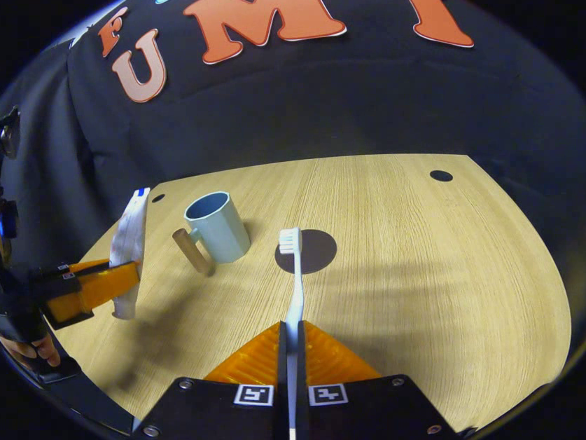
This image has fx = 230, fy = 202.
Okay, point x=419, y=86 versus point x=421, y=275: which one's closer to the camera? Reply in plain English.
When point x=419, y=86 and point x=421, y=275 are compared by distance to the camera, the closer is point x=421, y=275.
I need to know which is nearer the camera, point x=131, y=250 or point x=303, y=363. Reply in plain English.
Comparing how far point x=131, y=250 and point x=303, y=363 are from the camera, the nearer is point x=303, y=363.
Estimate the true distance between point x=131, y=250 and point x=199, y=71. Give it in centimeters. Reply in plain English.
The real-world distance between point x=131, y=250 and point x=199, y=71 is approximately 54.5 cm.
